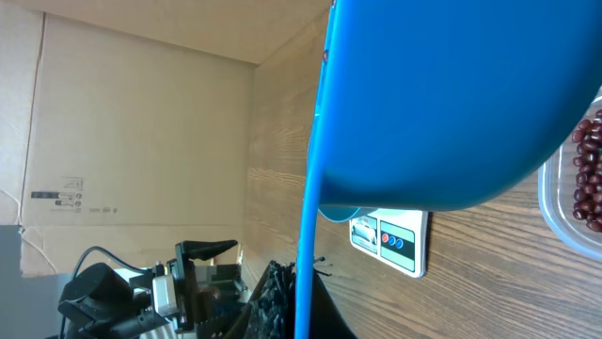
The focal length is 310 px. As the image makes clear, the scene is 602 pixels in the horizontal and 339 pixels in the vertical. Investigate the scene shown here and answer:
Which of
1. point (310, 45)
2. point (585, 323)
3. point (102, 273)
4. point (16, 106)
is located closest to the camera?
point (585, 323)

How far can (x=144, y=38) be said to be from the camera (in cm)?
99.6

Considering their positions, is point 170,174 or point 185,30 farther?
point 170,174

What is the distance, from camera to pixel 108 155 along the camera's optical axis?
0.976 meters

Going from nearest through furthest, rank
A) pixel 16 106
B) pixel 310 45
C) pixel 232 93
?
1. pixel 310 45
2. pixel 16 106
3. pixel 232 93

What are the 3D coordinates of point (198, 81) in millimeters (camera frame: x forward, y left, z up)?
(1081, 356, 308)

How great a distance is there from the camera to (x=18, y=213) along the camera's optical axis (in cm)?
88.5

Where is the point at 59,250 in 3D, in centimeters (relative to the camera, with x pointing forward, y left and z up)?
(93.5, 73.9, -25.6)

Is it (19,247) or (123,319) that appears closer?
(123,319)

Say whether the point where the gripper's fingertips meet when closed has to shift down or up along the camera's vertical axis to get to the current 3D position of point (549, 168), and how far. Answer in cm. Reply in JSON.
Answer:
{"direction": "up", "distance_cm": 3.5}

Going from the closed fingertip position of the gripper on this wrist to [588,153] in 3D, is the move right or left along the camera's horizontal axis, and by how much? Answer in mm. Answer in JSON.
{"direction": "right", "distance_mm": 200}

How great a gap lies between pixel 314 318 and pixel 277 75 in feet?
3.053

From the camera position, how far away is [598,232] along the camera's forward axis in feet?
0.668

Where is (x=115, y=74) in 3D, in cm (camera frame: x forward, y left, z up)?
(96.4, 58.3, 29.7)

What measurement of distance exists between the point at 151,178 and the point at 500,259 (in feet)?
3.346

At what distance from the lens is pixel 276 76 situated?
3.125ft

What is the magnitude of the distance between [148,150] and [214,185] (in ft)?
0.852

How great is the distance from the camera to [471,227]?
0.338m

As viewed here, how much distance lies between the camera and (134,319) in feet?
1.397

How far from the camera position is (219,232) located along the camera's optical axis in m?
1.157

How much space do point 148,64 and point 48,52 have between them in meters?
0.264

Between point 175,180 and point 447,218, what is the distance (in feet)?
3.081

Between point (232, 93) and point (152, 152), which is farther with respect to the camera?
point (232, 93)

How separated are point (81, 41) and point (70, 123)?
0.252m

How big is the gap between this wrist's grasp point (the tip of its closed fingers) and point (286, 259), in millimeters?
727

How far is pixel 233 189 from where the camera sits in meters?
1.173

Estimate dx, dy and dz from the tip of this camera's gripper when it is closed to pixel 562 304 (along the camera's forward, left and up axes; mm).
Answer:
(166, -227, -82)
